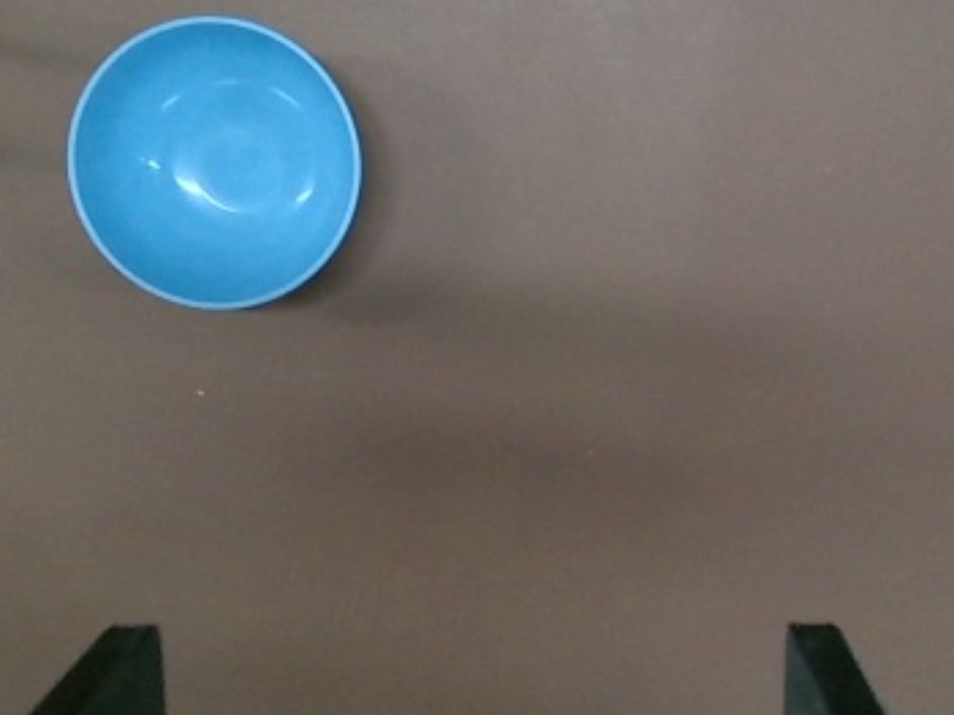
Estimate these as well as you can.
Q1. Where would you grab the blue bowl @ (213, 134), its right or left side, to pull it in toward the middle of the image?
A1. Right

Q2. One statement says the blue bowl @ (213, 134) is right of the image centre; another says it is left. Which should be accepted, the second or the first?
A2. The second

